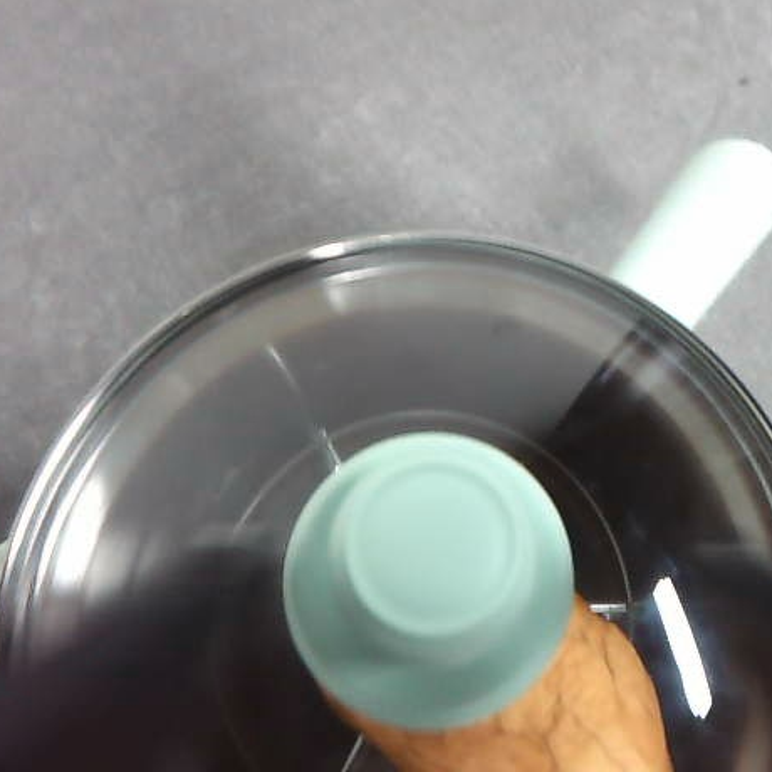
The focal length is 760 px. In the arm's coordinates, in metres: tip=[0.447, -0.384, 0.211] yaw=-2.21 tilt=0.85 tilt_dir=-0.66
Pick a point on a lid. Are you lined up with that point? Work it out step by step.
Lid: at (351, 344)
Going straight down, the gripper lands at: (480, 553)
Gap right in the image ≈ -0.028 m
Gap up in the image ≈ 0.058 m
Image right, in the arm's axes = (cos(yaw), sin(yaw)) = (cos(-2.21), sin(-2.21)) = (-0.597, -0.803)
Image up, in the arm's axes = (-sin(yaw), cos(yaw)) = (0.803, -0.597)
Move = gap right * image right + gap up * image up = -0.028 * (-0.597, -0.803) + 0.058 * (0.803, -0.597) = (0.063, -0.012) m
New position = tip + move = (0.447, -0.384) + (0.063, -0.012) = (0.510, -0.396) m
Distance to move = sqrt(0.063^2 + (-0.012)^2) = 0.064 m
Lined up (within 0.02 m)? 0.064 >= 0.02, so no
